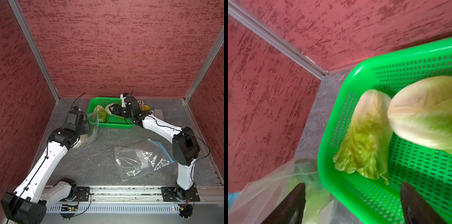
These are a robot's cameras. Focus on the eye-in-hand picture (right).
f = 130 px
The gripper needs to line up with the basket @ (450, 194); what side-to-side move does that take?
Right: 15.3 centimeters
Give the along-axis distance from the fingertip plane to the basket @ (450, 194).
About 7.1 centimeters
In the wrist cam view, is the basket @ (450, 194) up or down from where the gripper points, and by how much?
Down: 10.4 centimeters
